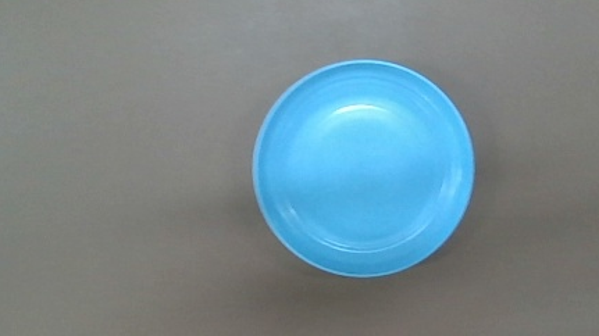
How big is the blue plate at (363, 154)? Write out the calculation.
True size ≈ 19.6 cm
Edge pixels: (265, 217), (461, 119)
Apparent size = √((461 − 265)² + (217 − 119)²) = 219 px
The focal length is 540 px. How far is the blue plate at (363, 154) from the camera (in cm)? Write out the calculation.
Depth = focal length × true size ÷ apparent size = 540 × 19.6 ÷ 219 = 48.3 cm
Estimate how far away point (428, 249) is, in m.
0.503
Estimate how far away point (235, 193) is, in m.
0.514
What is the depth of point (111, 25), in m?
0.473
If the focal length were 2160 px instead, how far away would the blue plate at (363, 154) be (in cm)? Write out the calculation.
Depth = focal length × true size ÷ apparent size = 2160 × 19.6 ÷ 219 = 193.3 cm
